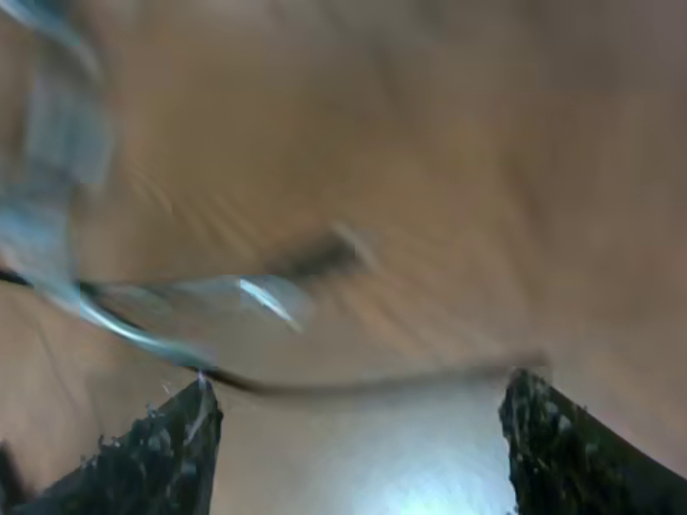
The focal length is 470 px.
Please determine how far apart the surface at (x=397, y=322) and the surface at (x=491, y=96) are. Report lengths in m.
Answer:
0.166
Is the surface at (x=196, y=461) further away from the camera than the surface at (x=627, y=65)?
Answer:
no
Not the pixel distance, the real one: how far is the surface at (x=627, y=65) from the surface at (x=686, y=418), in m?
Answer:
0.195
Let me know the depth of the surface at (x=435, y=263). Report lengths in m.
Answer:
0.309
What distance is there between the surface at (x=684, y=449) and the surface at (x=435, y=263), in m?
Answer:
0.162
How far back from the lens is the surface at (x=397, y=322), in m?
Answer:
0.317
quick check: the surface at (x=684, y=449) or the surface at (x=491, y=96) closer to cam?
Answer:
surface at (x=684, y=449)
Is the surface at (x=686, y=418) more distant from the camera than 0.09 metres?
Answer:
yes
